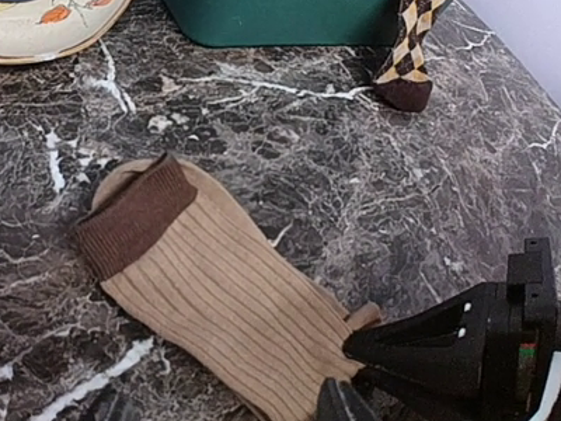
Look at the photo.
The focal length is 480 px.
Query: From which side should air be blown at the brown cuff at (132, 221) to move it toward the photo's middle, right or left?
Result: left
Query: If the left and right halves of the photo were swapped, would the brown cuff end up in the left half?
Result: no
